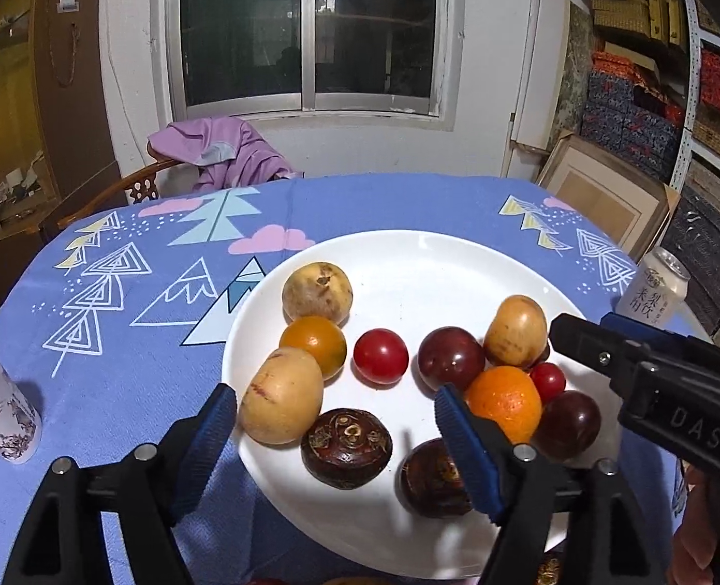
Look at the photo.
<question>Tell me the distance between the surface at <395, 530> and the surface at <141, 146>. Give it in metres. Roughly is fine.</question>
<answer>1.38 metres</answer>
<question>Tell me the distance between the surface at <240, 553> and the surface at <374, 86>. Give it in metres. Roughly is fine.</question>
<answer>1.42 metres</answer>
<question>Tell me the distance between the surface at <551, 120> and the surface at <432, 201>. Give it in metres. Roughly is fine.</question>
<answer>1.27 metres</answer>
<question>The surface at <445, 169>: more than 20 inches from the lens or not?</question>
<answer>Yes</answer>
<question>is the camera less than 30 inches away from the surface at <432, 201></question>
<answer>Yes</answer>
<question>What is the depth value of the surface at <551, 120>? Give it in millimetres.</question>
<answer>1124 millimetres</answer>
